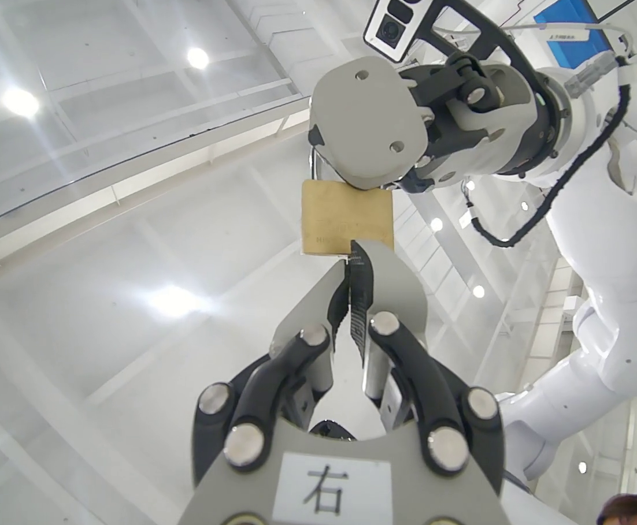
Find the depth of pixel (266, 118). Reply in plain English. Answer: In camera coordinates, pixel (266, 118) has a depth of 3.15 metres.
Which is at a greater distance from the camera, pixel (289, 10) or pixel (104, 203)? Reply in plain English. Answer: Of pixel (289, 10) and pixel (104, 203), the one with the larger depth is pixel (289, 10).
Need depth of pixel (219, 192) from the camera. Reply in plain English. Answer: Pixel (219, 192) appears at a camera distance of 3.24 metres.
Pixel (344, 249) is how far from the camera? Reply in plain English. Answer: The depth at pixel (344, 249) is 0.13 metres.
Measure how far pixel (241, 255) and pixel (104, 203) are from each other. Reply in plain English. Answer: Between pixel (241, 255) and pixel (104, 203), the distance is 1.37 metres.
